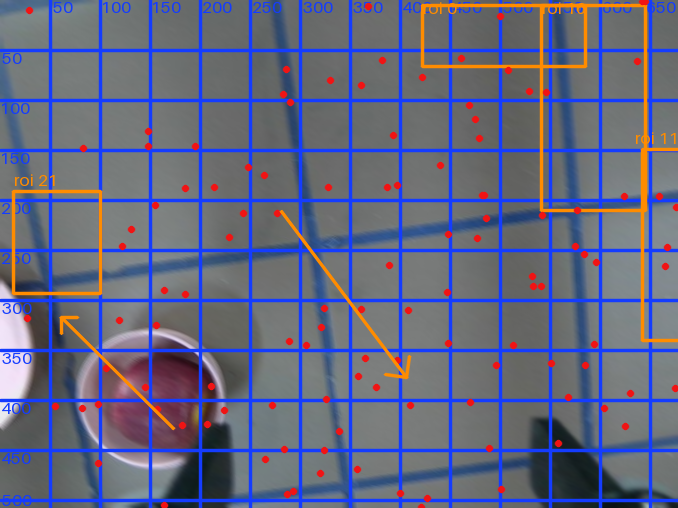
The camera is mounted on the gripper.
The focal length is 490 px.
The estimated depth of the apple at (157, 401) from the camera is 388 mm.
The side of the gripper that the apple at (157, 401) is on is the left.
